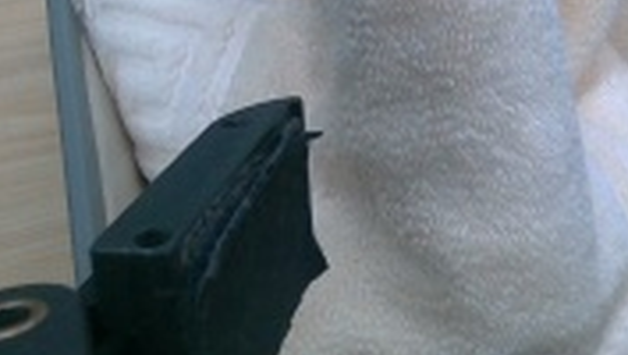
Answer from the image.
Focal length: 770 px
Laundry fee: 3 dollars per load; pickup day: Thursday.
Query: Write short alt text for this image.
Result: A dark gripper finger next to soft, pale fabric.
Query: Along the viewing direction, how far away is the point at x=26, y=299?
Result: 7.4 cm
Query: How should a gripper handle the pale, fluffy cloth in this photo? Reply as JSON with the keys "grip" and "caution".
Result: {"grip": "Pinch a fold of the cloth gently but firmly and lift slowly", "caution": "Avoid snagging the loops of the fabric on any sharp edges"}
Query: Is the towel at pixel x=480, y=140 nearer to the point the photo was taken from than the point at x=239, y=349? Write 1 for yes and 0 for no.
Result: 0
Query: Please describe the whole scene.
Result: A dark gripper part with a small hole in its top reaches in from the lower left. Soft white and cream terry-like cloth fills most of the view behind it. At the far left, a greyish strip runs alongside a light, wood-toned surface.
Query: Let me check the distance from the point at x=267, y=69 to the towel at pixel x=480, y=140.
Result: 7.8 cm
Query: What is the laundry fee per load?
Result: 3 dollars
